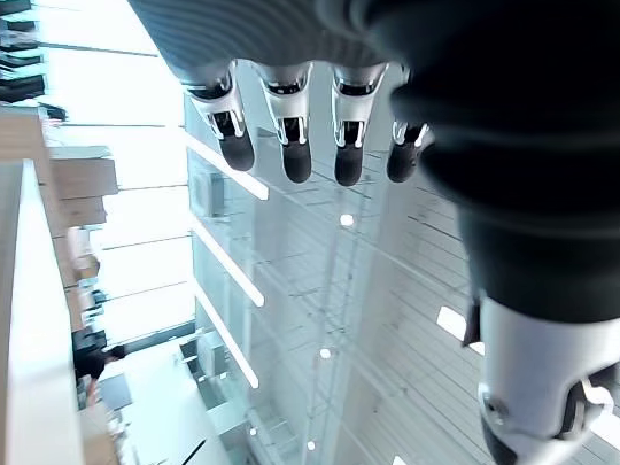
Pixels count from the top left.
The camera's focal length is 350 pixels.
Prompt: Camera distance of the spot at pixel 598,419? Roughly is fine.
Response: Maybe 11 cm.

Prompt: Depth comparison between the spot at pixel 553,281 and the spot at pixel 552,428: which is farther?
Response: Looks like the spot at pixel 552,428.

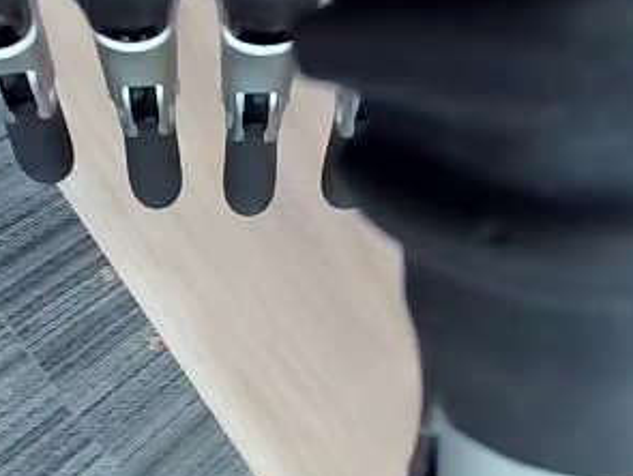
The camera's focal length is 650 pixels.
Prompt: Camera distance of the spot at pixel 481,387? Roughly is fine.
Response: Maybe 5 cm.

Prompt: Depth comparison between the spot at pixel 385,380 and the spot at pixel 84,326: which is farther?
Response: Looks like the spot at pixel 385,380.

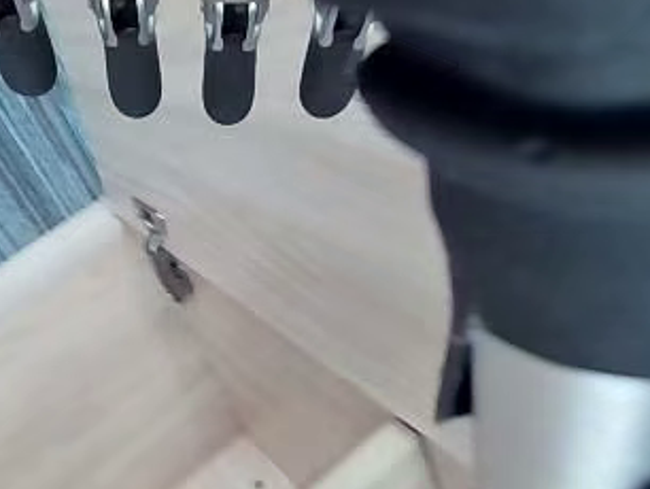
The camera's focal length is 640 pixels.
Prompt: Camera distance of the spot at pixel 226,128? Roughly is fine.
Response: Maybe 35 cm.

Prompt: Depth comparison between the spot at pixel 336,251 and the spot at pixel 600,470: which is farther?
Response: Looks like the spot at pixel 336,251.

